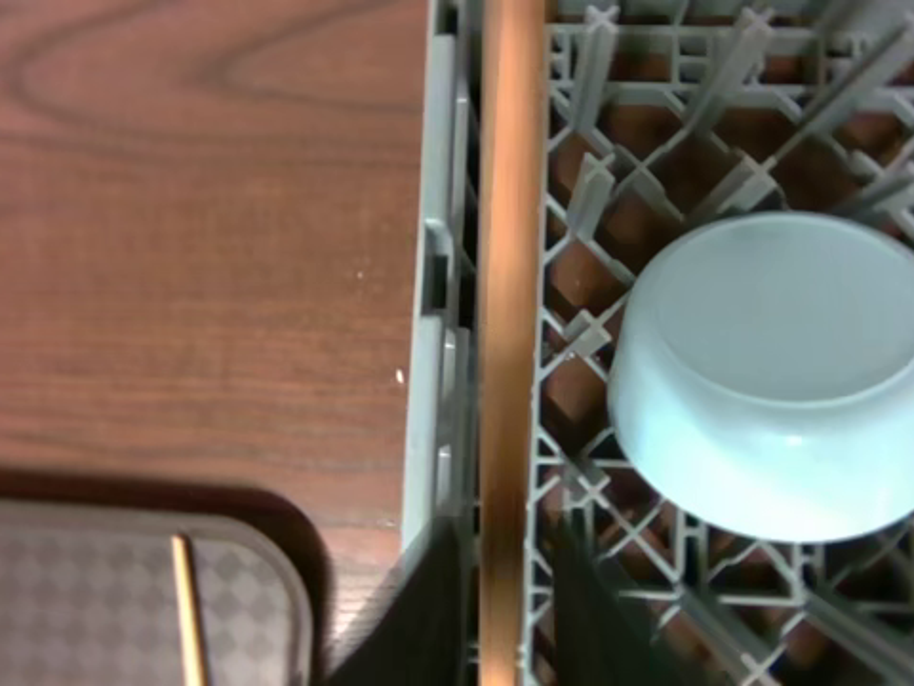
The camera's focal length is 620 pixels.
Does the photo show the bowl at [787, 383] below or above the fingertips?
above
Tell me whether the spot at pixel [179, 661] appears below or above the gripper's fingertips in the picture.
below
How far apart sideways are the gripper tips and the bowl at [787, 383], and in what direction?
right: 0.084 m
